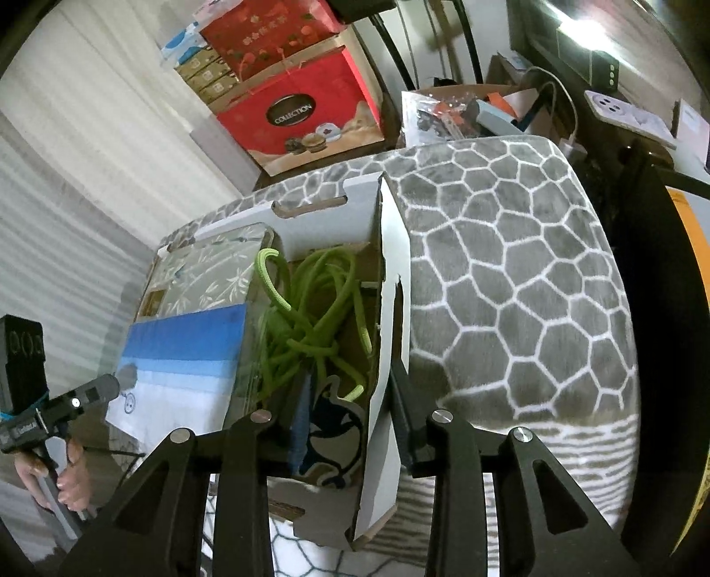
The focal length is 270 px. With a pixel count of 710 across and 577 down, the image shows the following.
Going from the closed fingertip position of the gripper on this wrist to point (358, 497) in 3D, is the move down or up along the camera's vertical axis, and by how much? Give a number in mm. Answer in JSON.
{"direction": "down", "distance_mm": 36}

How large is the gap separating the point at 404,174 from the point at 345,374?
18.1cm

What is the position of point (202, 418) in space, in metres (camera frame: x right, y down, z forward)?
(-0.076, 0.064, 0.117)

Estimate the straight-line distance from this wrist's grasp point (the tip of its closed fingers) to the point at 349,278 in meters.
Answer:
0.048

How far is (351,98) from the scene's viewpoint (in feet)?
1.523

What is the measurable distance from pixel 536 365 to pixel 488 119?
492 mm

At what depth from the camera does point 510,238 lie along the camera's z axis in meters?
0.161

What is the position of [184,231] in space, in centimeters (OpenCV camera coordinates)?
(-26.3, -10.2, 37.4)

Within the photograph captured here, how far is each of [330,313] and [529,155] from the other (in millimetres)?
218

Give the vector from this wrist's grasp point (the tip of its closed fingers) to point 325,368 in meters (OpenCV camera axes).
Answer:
(-0.013, 0.000, 0.004)

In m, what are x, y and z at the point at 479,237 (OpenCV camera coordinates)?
(0.090, -0.039, 0.171)

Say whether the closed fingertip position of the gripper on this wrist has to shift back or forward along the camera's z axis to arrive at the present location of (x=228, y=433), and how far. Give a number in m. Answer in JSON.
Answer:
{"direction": "back", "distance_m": 0.063}

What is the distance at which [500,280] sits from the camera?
0.153 m

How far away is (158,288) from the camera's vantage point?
202 mm

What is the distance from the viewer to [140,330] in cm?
18.2

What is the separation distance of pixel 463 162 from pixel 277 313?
7.76 inches

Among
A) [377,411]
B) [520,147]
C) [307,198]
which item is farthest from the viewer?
[307,198]

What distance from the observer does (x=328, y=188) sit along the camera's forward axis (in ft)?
0.835

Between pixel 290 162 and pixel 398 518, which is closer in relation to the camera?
pixel 398 518

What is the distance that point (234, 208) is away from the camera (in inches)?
12.63

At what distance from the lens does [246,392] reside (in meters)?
0.118

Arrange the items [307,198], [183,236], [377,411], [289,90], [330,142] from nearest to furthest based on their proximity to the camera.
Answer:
[377,411] < [307,198] < [183,236] < [289,90] < [330,142]

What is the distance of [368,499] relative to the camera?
0.081m

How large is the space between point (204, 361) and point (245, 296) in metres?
0.044

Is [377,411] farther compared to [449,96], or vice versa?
[449,96]

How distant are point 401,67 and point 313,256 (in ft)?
2.511

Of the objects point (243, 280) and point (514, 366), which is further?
point (243, 280)
